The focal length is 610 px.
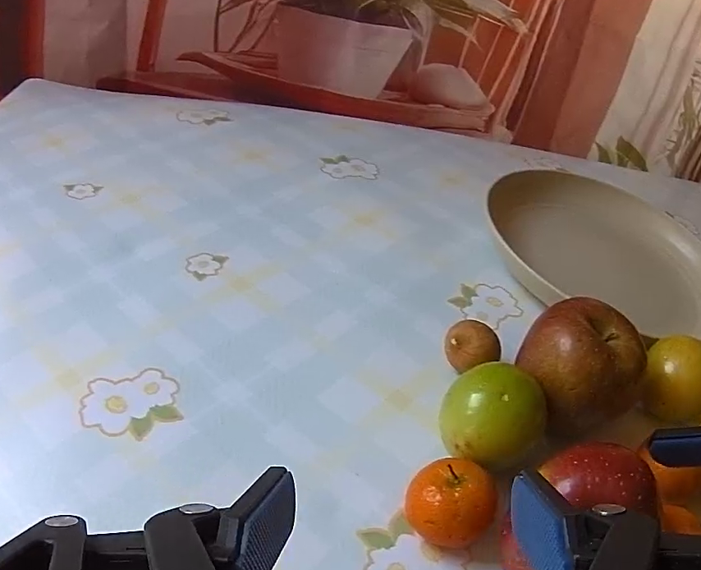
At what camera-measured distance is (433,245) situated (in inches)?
15.40

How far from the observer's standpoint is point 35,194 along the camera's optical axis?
0.361 meters

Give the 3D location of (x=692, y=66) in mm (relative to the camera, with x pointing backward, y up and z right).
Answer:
(-632, 275, 406)

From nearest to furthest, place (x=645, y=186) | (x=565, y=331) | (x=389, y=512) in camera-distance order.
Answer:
1. (x=389, y=512)
2. (x=565, y=331)
3. (x=645, y=186)

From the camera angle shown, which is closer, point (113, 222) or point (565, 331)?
point (565, 331)

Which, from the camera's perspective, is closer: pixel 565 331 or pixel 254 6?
pixel 565 331

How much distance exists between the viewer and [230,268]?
1.100ft

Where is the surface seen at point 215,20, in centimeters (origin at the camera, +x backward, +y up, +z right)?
(-58.0, 27.0, -14.0)

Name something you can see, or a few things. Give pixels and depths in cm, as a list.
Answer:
- empty cream plate (618, 258): 42.0 cm
- flowered tablecloth (101, 307): 29.4 cm

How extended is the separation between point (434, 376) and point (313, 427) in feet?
0.230

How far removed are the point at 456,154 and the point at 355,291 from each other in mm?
227

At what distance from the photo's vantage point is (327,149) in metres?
0.472

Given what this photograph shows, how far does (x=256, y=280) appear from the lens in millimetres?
331

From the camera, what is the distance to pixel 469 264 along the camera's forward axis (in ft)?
1.256

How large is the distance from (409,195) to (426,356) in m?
0.163

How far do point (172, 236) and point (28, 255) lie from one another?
8.6 cm

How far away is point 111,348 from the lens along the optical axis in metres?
0.274

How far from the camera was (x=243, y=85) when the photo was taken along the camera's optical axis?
0.627m
